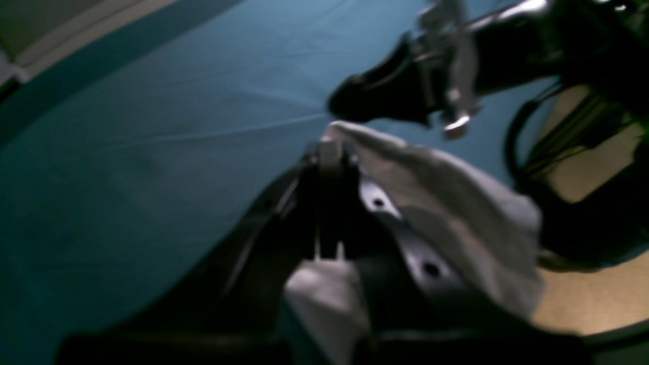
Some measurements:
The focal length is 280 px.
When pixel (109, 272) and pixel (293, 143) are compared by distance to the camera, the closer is pixel (109, 272).
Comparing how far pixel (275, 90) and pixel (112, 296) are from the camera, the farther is pixel (275, 90).
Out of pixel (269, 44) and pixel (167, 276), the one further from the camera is pixel (269, 44).
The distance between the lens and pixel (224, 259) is 6.4 cm.
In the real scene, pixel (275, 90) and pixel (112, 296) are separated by 31.9 cm, point to point.
